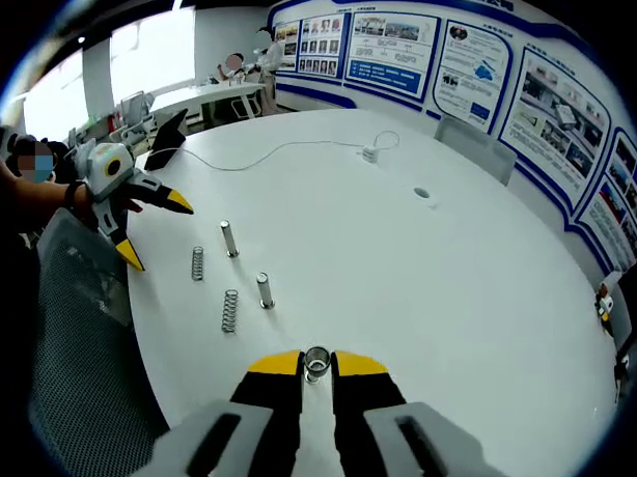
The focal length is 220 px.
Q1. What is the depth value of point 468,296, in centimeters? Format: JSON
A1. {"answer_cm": 28.0}

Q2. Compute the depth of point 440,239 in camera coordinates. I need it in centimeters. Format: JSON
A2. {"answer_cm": 36.5}

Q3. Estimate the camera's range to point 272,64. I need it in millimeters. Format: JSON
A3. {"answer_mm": 1789}

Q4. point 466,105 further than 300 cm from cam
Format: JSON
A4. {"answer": false}

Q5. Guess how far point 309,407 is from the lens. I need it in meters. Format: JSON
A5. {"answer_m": 0.172}

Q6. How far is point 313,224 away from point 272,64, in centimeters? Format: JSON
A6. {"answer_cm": 241.2}

